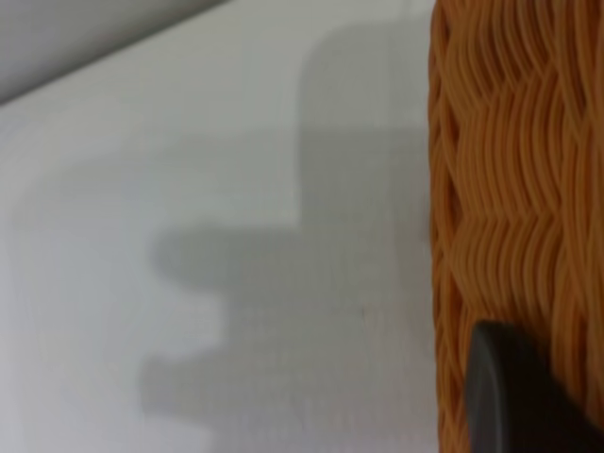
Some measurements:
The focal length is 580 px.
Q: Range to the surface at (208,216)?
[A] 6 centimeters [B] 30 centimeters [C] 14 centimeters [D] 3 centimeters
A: [B]
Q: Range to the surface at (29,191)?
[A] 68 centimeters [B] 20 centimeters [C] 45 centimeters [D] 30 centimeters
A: [D]
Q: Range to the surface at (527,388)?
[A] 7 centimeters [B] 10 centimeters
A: [B]
